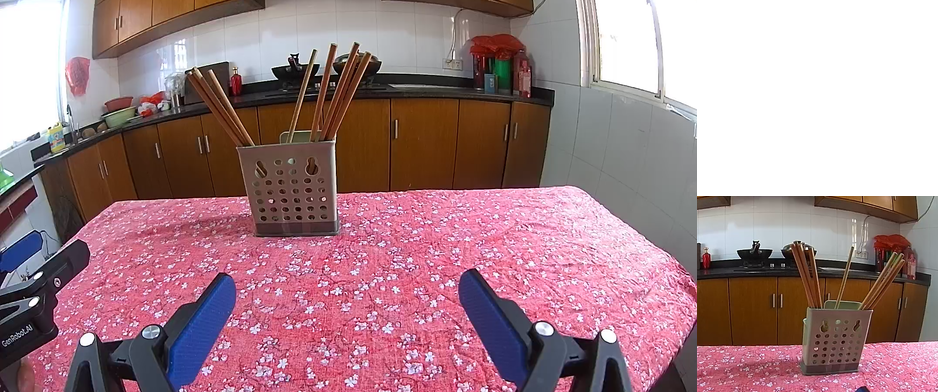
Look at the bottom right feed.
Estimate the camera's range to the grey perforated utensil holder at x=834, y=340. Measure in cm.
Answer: 38.0
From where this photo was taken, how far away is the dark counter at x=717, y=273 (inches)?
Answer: 54.6
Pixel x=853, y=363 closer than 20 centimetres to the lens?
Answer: No.
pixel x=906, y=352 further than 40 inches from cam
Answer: No.
